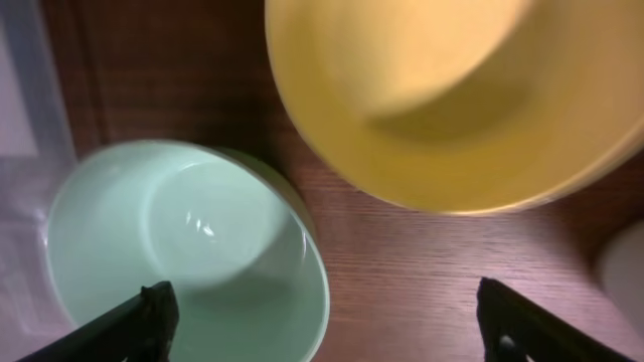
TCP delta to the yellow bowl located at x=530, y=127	right: 8 centimetres, then up: 4 centimetres, then forward: 5 centimetres
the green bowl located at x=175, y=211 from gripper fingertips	11 centimetres
